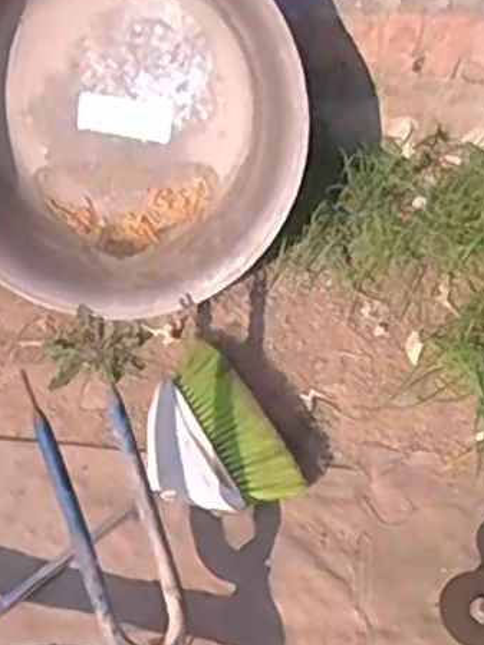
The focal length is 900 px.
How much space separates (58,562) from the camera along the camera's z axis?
1.169 meters

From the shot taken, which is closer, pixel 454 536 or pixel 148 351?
pixel 454 536

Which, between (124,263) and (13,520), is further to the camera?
(124,263)

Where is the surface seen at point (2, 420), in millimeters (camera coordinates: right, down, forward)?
(-352, 144, 1305)

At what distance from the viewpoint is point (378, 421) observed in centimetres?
131.1

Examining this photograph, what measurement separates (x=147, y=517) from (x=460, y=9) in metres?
0.947

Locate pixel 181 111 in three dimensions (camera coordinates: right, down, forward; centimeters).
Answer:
(-9.7, -33.6, 147.1)

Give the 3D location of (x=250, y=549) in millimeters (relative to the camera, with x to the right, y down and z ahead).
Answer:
(12, 306, 1185)

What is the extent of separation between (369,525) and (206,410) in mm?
282

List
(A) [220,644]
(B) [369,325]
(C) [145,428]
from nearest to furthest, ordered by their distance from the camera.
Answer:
(A) [220,644], (C) [145,428], (B) [369,325]

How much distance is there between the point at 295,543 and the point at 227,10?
0.763 m

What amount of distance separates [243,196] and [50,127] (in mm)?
335

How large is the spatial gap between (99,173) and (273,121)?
0.316 metres

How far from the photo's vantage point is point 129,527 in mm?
1206

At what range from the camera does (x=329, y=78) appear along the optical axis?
1518mm

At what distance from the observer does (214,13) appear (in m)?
1.405

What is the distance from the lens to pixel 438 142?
149.1 cm

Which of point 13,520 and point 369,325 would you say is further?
point 369,325

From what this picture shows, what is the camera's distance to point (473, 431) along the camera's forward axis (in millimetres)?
1256

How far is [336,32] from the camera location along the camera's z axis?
57.79 inches

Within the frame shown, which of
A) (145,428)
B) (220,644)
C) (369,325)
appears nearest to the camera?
(220,644)

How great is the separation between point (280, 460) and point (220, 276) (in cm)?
32.0

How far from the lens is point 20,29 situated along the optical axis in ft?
4.623
